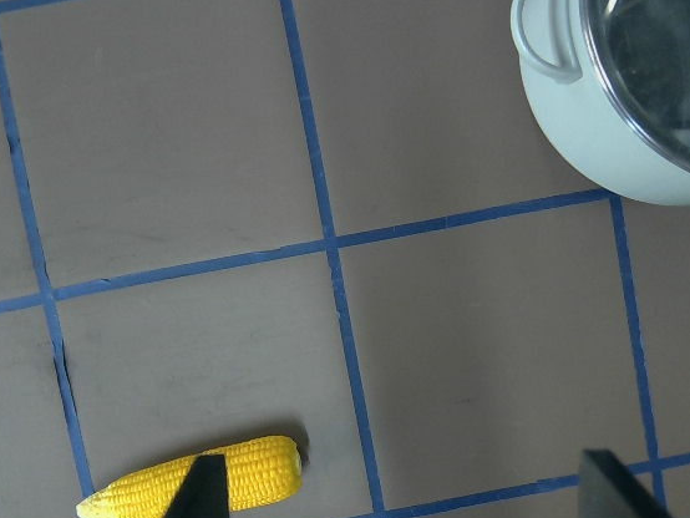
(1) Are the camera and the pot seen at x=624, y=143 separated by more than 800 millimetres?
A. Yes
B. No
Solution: B
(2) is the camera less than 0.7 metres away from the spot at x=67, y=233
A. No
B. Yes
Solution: B
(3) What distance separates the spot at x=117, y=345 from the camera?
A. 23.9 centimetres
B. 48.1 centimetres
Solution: B
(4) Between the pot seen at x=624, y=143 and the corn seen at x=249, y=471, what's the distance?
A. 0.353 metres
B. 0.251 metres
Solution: A
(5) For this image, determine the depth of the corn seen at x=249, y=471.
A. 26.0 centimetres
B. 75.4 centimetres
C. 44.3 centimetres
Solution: C
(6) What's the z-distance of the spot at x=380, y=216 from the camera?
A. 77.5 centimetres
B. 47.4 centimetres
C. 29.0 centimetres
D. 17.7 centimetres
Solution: B
